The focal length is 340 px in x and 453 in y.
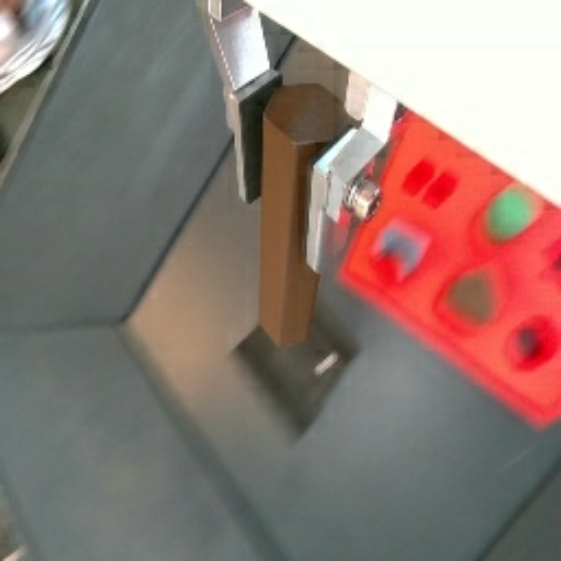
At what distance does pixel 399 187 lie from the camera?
0.381m

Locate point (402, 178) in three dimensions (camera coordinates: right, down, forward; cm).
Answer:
(14.3, -8.5, 38.1)

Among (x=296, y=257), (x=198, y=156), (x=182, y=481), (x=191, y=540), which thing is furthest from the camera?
(x=198, y=156)

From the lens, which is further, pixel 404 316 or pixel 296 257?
pixel 404 316

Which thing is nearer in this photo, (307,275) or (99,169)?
(307,275)

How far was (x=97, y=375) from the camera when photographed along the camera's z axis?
1.645ft

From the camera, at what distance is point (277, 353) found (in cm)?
45.9

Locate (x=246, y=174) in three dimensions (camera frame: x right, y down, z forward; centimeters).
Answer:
(-1.2, -3.4, 14.7)

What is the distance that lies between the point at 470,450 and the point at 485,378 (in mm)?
83

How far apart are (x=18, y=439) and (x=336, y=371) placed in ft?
1.373

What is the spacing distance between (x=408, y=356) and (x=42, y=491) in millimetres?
470

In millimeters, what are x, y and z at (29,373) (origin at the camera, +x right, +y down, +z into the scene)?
(-349, 100, 483)

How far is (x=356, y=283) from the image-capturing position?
39.1 cm

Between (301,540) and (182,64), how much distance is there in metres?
0.496

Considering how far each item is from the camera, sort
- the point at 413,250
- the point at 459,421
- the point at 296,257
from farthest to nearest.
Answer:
1. the point at 459,421
2. the point at 413,250
3. the point at 296,257

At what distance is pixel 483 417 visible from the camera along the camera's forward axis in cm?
38.4

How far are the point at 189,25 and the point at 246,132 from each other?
38.6cm

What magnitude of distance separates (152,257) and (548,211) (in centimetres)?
49.7

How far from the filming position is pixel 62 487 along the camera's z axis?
0.428 m

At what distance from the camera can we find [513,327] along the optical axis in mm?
338

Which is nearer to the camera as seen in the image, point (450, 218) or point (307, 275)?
point (307, 275)

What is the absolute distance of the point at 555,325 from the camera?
32.7 centimetres

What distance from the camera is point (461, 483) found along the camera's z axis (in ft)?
1.267
